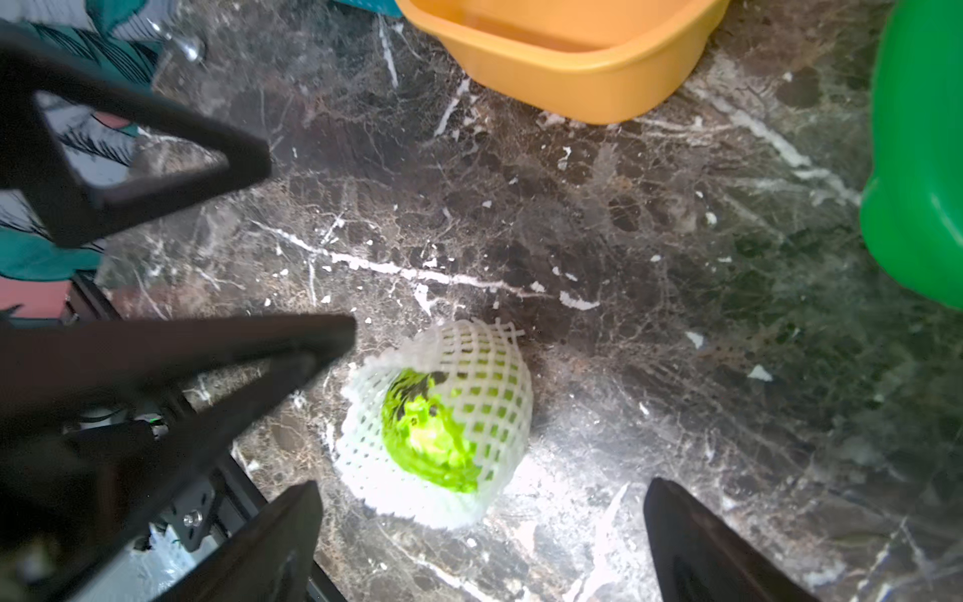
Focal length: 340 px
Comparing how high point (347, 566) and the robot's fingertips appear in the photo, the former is lower.
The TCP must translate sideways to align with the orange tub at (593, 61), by 4.1 cm right.
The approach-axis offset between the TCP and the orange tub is 8.4 cm.
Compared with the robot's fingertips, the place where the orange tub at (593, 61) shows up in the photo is higher.
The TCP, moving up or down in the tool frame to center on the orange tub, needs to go 10.8 cm up.
